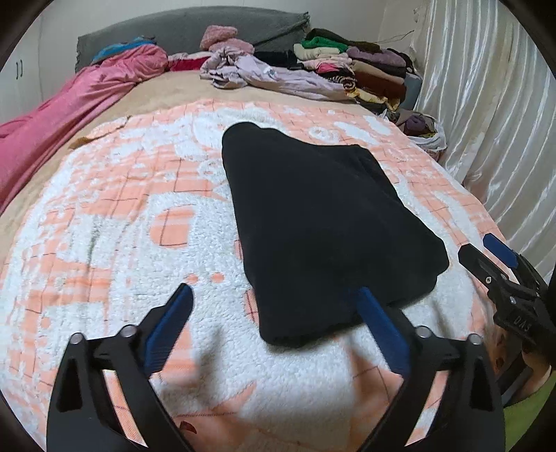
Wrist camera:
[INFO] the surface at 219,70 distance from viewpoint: 66.8 centimeters
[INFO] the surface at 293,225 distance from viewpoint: 14.6 centimeters
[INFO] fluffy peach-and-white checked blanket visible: Yes
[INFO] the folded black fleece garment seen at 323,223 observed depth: 14.9 centimeters
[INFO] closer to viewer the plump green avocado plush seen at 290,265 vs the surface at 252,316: Plump green avocado plush not found
